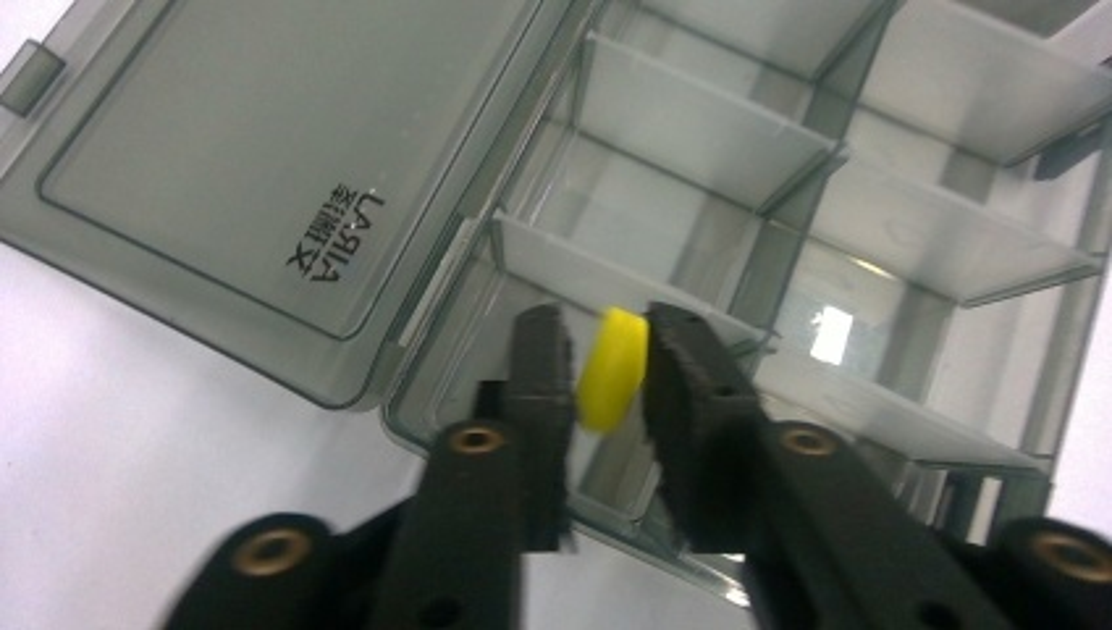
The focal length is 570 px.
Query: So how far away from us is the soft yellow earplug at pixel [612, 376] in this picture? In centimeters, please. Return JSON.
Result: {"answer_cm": 8.9}
